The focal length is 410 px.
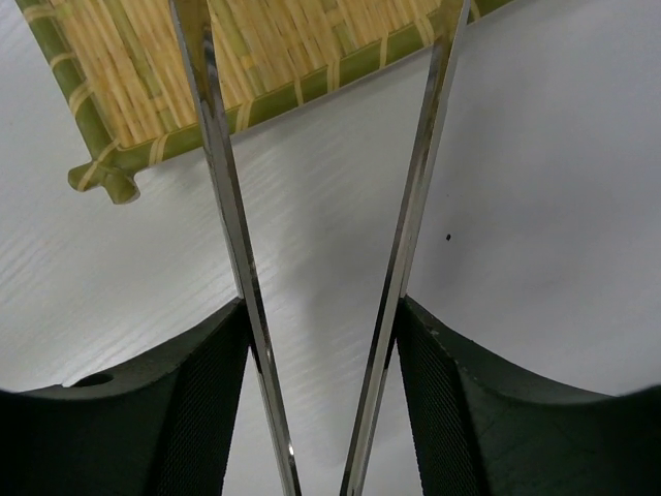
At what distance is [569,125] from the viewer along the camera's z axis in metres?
0.15

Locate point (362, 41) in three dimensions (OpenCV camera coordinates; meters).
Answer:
(0.011, -0.072, 0.137)

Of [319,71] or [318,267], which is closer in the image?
[319,71]

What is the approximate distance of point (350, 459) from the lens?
20.3cm

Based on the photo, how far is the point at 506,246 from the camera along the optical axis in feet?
0.53

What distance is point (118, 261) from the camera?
0.584 ft

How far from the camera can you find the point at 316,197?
0.531 feet

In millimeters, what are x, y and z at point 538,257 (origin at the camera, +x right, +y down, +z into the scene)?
(84, 3, 163)

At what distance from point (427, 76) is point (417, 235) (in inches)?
2.33

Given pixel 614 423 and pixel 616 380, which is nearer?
pixel 614 423

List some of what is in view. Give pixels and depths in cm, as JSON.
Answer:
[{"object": "bamboo mat", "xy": [279, 52], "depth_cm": 14.0}]

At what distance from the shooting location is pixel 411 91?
0.479 ft

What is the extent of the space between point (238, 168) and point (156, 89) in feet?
0.13

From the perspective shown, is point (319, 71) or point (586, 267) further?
point (586, 267)

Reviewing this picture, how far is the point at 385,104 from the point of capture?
0.487 ft

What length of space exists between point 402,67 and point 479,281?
0.294 feet

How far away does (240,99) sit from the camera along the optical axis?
0.471 ft

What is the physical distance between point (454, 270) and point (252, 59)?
0.11 metres
